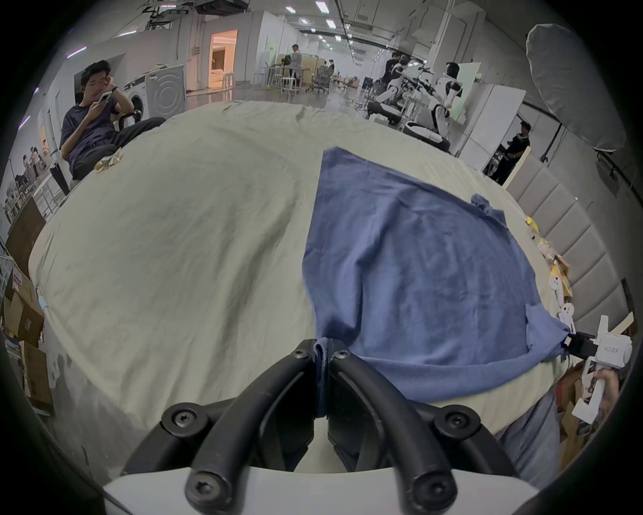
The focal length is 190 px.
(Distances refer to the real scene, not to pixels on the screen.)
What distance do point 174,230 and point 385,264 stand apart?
0.930 feet

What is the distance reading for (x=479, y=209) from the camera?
1.292ft

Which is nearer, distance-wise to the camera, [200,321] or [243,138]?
[200,321]

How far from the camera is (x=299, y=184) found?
0.986 ft

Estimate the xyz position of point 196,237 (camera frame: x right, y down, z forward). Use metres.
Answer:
(-0.160, -0.027, 0.209)

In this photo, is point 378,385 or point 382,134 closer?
point 378,385

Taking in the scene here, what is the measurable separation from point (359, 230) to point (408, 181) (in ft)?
0.757

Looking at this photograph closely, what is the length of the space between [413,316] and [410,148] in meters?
0.695

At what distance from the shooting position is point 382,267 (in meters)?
0.228

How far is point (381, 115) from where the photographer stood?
2.732 metres

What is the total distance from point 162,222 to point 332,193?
0.266m

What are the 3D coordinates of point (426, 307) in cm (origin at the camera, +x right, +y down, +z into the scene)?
(12.9, 6.1, 20.8)

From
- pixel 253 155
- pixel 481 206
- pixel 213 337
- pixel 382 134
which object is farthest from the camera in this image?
pixel 382 134

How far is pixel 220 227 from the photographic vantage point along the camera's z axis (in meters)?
0.224

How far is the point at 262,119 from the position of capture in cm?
51.1

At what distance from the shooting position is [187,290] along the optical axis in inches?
6.75

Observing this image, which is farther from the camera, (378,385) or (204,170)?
(204,170)

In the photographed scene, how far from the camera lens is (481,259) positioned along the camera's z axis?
29.4 centimetres

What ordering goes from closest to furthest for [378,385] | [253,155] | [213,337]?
[378,385]
[213,337]
[253,155]

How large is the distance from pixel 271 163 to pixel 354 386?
0.371 meters

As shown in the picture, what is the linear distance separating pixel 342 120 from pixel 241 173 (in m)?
0.598

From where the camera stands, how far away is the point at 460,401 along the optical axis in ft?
0.464

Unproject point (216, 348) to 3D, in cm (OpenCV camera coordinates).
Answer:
(-9.9, 8.5, 14.9)
